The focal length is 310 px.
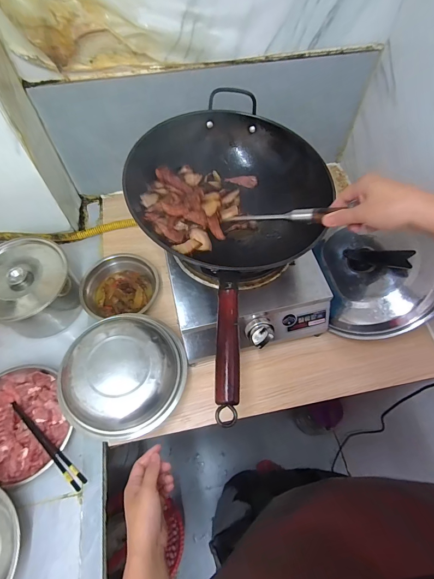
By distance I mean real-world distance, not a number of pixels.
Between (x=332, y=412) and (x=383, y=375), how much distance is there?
54.6 cm

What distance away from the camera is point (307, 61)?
0.713 meters

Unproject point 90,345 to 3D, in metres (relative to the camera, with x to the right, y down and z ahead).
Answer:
(-0.226, 0.099, 0.559)

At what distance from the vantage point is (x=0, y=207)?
28.72 inches

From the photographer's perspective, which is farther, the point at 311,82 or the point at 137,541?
the point at 311,82

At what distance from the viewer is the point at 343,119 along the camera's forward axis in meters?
0.828

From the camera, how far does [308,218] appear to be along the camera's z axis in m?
0.454

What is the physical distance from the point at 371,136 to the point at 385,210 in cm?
55.1

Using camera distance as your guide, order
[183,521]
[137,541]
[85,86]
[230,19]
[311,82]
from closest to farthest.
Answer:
[137,541], [230,19], [85,86], [311,82], [183,521]

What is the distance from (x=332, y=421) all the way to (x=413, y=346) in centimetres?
52.4

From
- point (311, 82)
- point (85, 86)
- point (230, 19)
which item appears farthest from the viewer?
point (311, 82)

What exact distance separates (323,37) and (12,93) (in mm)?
653

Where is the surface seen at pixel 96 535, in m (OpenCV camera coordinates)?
(-0.201, 0.412, 0.524)

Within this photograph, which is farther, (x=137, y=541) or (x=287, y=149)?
(x=287, y=149)

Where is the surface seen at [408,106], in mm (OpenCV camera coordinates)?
(408, -390, 659)

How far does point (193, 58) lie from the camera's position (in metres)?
0.652

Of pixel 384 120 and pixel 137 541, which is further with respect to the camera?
pixel 384 120

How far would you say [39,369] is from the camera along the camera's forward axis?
0.633 m

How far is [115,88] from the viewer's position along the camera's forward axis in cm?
69.1

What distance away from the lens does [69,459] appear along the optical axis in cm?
57.6

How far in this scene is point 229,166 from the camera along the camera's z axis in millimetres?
671

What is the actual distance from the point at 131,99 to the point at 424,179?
2.205 feet

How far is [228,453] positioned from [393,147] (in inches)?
50.93
